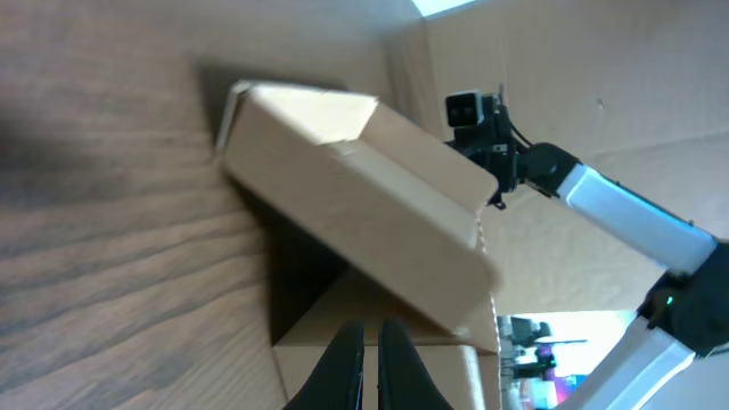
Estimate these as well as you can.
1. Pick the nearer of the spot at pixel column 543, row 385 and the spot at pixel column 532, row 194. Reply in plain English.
The nearer one is the spot at pixel column 532, row 194.
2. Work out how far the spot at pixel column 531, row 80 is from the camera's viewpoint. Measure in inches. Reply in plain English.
Estimated at 34.9 in.
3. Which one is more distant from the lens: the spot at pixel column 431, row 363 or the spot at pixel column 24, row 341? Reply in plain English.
Probably the spot at pixel column 431, row 363.
